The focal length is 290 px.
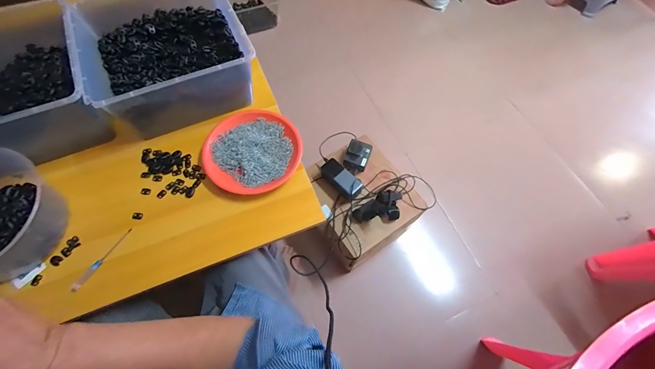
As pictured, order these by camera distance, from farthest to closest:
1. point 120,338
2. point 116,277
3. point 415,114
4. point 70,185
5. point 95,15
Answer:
point 415,114 → point 95,15 → point 70,185 → point 116,277 → point 120,338

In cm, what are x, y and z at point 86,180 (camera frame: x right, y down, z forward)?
(-47.0, -0.8, 57.4)

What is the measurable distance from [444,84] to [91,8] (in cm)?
131.8

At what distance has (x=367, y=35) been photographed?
153.8 centimetres

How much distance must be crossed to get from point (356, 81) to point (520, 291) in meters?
1.109

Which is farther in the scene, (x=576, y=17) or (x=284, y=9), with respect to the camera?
(x=576, y=17)

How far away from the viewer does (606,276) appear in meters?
0.993

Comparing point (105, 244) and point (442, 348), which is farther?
point (442, 348)

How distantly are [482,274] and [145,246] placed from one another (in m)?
1.013

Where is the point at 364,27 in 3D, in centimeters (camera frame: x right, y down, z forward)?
(19.6, -82.7, 155.2)

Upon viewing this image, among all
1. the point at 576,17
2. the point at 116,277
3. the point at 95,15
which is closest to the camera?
the point at 116,277

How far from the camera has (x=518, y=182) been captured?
1.153m

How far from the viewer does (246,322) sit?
360 millimetres

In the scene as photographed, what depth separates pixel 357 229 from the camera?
0.830 meters

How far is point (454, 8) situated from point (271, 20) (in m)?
1.045

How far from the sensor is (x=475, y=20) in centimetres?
167.0

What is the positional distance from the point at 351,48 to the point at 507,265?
120.9 cm

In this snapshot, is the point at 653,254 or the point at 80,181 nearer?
the point at 80,181

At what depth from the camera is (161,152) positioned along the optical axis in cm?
60.3

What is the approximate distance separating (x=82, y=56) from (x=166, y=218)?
0.334 metres

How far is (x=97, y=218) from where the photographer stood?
1.787ft

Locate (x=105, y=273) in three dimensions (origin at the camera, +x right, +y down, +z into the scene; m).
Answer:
(-0.381, 0.153, 0.504)

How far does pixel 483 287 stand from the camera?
99.9 cm
